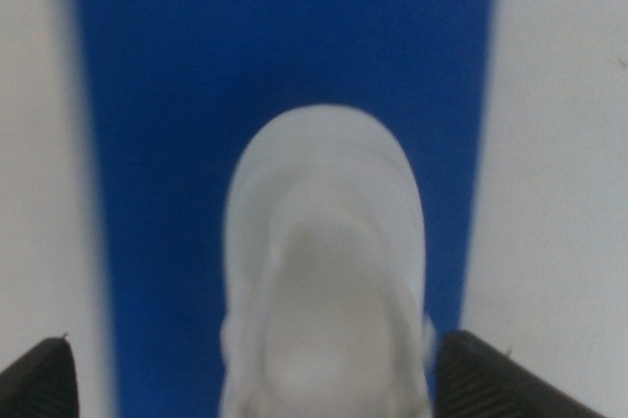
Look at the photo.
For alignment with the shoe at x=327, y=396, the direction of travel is right.
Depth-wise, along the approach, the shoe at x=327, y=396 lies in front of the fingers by 4 cm.
